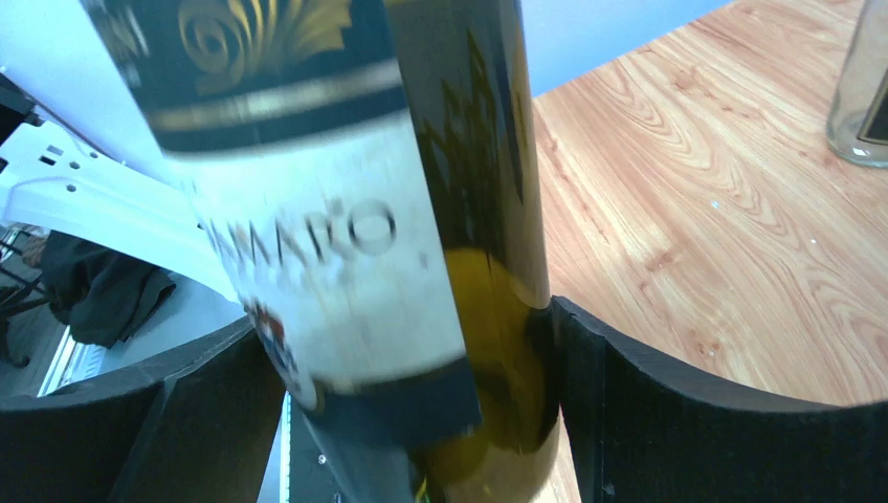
Question: How far off are the gripper fingertips from the bottle @ 859,114? [millimetres]
Answer: The gap is 430 mm.

